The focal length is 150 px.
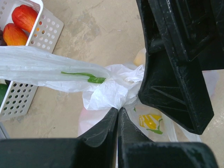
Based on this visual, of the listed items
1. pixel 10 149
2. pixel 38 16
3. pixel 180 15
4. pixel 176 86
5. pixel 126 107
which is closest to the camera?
pixel 10 149

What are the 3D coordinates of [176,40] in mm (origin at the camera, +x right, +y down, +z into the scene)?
(32, -22, 72)

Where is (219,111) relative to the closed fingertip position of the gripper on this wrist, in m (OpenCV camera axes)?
(0.206, 0.029, 0.127)

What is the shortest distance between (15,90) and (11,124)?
14.9 centimetres

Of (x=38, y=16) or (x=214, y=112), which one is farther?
(x=38, y=16)

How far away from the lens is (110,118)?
0.110m

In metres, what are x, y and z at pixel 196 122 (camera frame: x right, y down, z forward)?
(0.053, 0.024, 0.089)

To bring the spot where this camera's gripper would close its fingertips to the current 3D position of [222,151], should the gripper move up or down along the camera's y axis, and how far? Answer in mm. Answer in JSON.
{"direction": "down", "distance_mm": 106}

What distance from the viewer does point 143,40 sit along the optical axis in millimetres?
334

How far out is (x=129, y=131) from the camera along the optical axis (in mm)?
85

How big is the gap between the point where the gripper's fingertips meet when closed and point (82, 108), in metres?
0.243

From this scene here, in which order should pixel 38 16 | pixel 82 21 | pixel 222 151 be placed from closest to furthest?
pixel 222 151
pixel 38 16
pixel 82 21

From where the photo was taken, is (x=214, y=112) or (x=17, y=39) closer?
(x=214, y=112)

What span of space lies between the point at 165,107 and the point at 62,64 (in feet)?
0.312

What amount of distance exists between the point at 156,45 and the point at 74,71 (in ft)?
0.248

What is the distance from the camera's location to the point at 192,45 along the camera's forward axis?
0.075 meters

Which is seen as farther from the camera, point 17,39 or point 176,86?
point 17,39

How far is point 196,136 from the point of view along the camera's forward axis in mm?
285

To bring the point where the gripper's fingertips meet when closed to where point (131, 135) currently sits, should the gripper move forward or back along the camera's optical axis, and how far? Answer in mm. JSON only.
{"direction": "back", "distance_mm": 69}

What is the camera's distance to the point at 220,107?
275mm

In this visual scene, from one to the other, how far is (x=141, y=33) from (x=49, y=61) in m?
0.258

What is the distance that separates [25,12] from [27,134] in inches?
12.39

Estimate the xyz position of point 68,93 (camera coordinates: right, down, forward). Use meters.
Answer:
(-0.108, 0.024, 0.392)

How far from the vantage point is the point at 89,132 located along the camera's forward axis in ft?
0.284

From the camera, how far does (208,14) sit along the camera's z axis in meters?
0.081

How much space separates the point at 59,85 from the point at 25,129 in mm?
368

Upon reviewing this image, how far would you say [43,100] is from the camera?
16.41 inches
